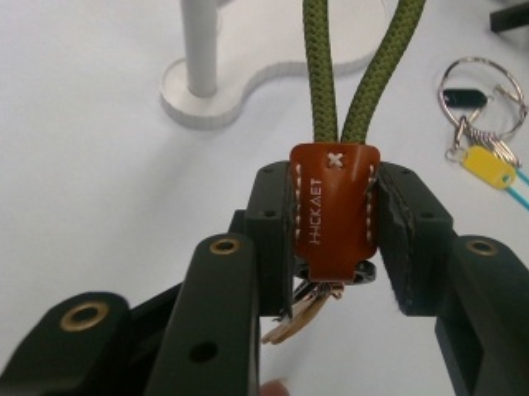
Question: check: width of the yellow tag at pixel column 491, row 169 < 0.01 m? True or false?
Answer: False.

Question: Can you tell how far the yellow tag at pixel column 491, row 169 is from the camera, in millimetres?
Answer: 300

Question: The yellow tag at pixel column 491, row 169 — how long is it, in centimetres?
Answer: 4.7

